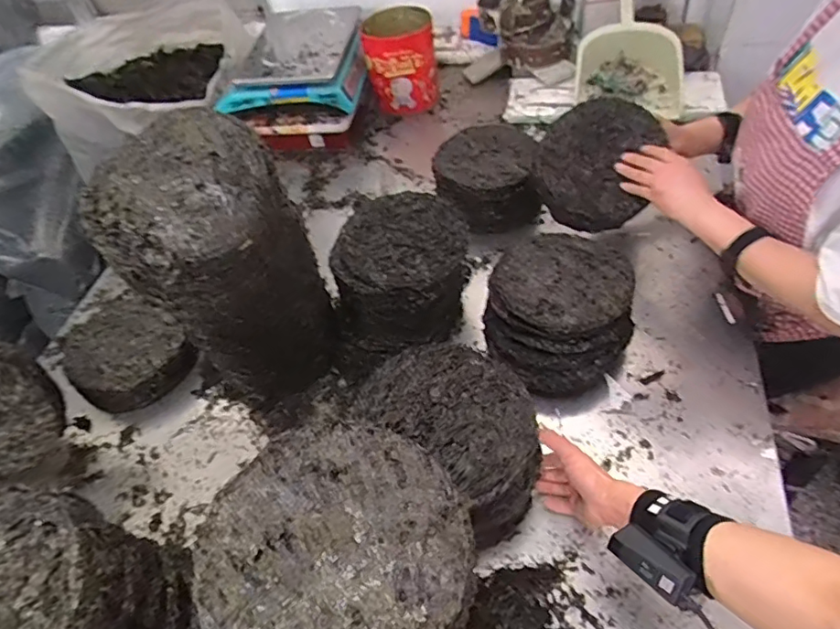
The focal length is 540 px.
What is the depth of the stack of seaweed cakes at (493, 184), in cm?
107.2
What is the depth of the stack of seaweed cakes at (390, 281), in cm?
88.5
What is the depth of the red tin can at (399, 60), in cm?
129.4
